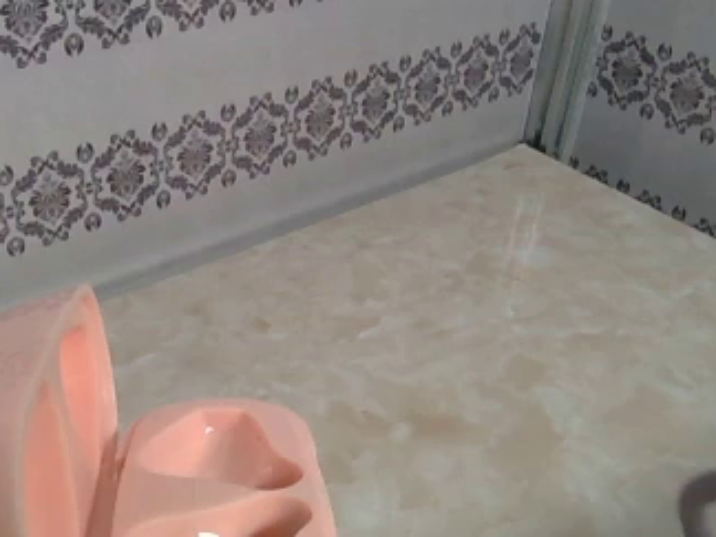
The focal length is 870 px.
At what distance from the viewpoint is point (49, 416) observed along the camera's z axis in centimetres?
7.1

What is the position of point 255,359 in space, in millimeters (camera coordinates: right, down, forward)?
(-68, 60, 572)

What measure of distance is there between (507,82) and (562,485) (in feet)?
1.503

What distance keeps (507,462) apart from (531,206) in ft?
1.000

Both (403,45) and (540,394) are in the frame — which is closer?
(540,394)

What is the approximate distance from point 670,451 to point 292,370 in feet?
0.754

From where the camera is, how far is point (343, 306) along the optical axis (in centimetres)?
63.0

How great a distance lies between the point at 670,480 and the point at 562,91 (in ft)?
1.509

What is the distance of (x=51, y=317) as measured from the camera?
78 mm

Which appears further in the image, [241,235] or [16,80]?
[241,235]

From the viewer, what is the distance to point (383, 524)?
472 mm

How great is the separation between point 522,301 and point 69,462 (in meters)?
0.596

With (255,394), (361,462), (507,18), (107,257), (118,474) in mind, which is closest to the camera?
(118,474)

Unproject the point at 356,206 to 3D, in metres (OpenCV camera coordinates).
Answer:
(-0.003, -0.054, 0.779)

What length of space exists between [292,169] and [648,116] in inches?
13.40

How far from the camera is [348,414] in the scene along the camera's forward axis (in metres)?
0.538

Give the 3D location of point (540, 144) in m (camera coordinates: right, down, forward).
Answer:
(0.179, -0.124, 0.911)

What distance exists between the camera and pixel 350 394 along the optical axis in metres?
0.554

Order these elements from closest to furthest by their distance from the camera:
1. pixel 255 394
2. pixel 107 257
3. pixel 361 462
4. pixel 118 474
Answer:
pixel 118 474 → pixel 361 462 → pixel 255 394 → pixel 107 257

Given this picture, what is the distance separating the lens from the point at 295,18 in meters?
0.653

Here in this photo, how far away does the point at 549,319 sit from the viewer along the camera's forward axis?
2.089ft

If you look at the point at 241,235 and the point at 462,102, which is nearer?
the point at 241,235

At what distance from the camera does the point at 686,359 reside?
61.5cm
